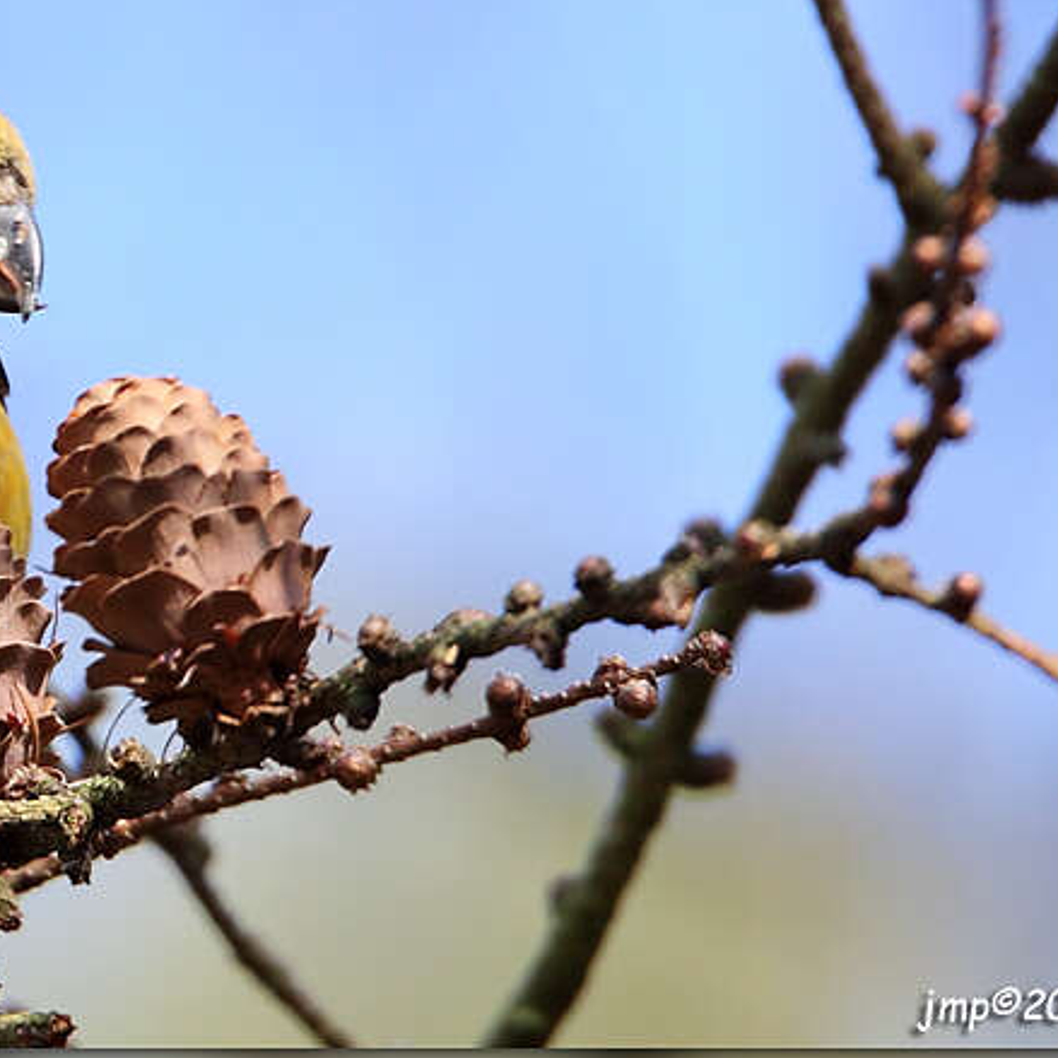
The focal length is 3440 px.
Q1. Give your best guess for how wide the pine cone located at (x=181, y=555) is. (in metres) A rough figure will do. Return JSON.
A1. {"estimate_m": 0.02}

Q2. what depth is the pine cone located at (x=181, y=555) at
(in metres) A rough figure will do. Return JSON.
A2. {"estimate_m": 0.29}

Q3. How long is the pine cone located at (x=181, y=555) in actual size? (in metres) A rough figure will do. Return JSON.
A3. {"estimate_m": 0.03}

